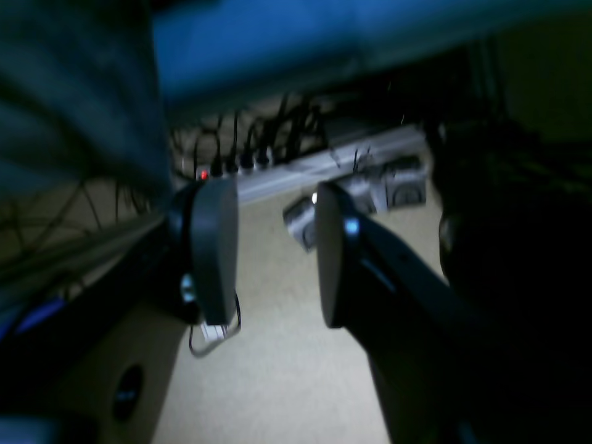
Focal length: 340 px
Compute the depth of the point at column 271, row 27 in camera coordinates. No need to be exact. 0.16 m
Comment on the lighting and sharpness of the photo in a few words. Dim, dark and rather blurry
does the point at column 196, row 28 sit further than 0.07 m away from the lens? Yes
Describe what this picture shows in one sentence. Two dark gripper fingers reach over a pale surface toward a row of cables and a small red light, with a blue shape across the top and small pale objects nearby.
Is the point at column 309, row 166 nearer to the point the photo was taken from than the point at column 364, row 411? Yes
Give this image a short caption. Gripper facing a tangle of cables
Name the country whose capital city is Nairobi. Nairobi is the capital of Kenya.
